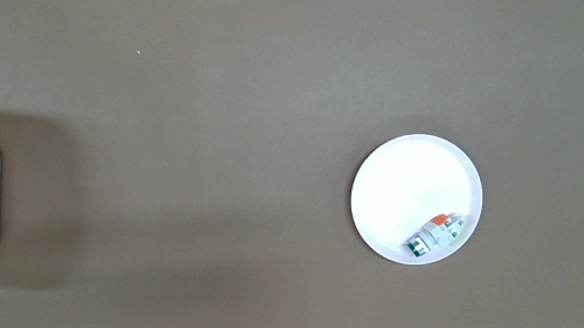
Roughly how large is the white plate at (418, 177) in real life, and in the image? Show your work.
Actual size ≈ 18.4 cm
Edges: (350, 199), (481, 199)
Size in pixels = 481 − 350 = 131 px
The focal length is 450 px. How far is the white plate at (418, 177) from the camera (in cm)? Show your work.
Distance = focal length × actual size / size in pixels = 450 × 18.4 / 131 = 63.2 cm
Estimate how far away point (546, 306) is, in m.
0.65
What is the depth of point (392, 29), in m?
0.62
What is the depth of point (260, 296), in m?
0.66
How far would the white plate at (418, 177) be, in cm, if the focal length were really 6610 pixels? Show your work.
Distance = focal length × actual size / size in pixels = 6610 × 18.4 / 131 = 928.4 cm
